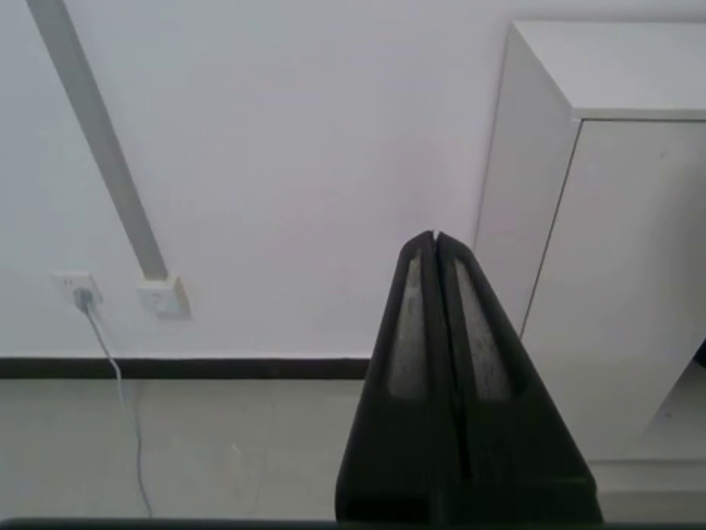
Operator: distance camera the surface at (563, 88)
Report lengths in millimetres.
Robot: It's about 402 mm away.
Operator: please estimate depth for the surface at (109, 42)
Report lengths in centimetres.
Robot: Looks like 63 cm.
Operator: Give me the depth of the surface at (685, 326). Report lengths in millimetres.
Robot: 551 mm.
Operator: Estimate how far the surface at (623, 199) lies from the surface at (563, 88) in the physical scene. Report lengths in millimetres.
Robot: roughly 113 mm
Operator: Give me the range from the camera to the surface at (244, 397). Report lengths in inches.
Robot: Maybe 41 in.
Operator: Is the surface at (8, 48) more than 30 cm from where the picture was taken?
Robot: Yes
